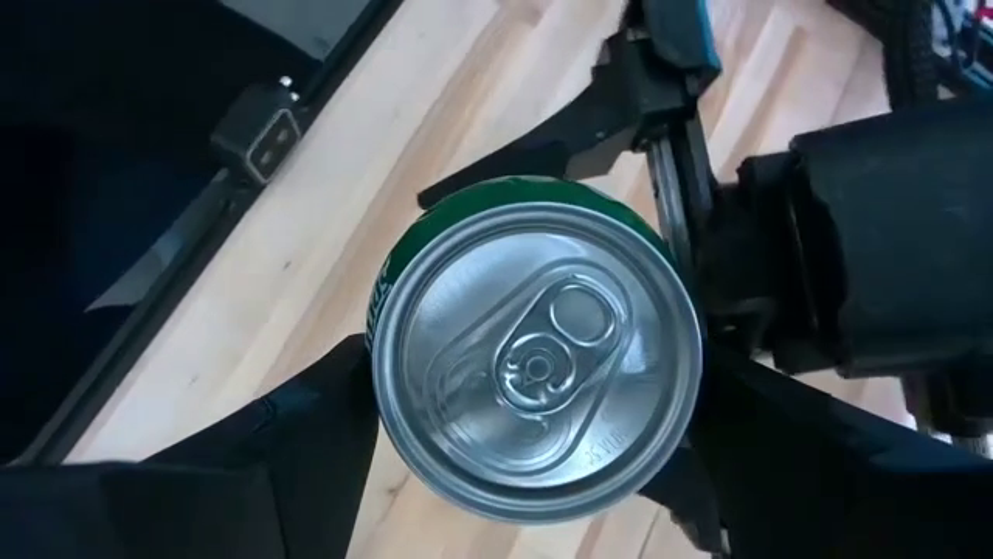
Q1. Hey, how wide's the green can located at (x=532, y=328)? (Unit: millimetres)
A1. 58 millimetres.

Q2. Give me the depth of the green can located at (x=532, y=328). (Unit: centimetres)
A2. 9.0 centimetres.

